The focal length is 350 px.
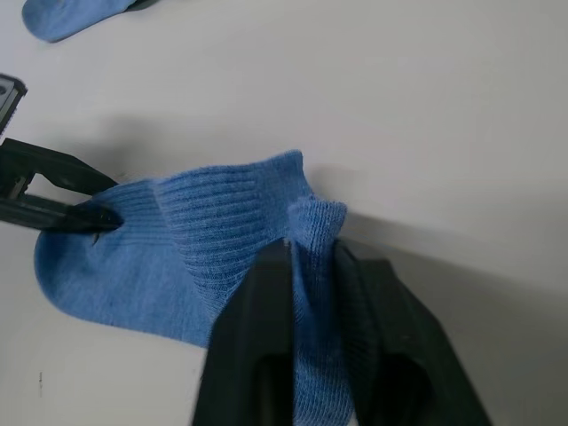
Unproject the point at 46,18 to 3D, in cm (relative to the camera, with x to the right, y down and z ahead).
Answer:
(-24.8, -20.4, 36.0)

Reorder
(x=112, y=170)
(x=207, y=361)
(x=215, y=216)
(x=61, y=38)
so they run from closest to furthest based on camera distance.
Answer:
(x=207, y=361) < (x=215, y=216) < (x=112, y=170) < (x=61, y=38)

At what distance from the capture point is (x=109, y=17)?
0.311 metres

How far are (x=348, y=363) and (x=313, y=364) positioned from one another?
14mm

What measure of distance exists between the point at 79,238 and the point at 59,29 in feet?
0.873

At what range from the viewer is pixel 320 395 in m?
0.086

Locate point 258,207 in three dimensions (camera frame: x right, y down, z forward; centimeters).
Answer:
(-0.8, -0.1, 11.3)

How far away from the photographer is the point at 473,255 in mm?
109

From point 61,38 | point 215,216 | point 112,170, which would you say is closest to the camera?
point 215,216

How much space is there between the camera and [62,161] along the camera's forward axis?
194mm

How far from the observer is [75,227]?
0.187 meters

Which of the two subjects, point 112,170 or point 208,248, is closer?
point 208,248

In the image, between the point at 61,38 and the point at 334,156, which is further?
the point at 61,38

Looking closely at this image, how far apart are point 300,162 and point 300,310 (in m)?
0.057

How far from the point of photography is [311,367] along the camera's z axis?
88 mm

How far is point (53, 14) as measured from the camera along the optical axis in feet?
1.167

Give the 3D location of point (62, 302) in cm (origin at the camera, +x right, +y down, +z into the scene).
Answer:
(-12.2, 5.0, 19.0)

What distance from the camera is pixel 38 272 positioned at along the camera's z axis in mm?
202

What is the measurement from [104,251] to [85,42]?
23.6cm

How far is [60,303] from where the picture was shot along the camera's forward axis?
19.0cm

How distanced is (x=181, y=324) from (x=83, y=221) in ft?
0.295

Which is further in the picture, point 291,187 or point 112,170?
point 112,170

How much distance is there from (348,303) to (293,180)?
0.057 meters
